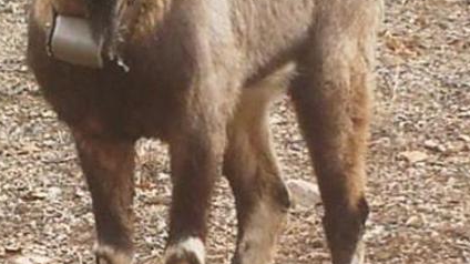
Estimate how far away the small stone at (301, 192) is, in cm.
583.6
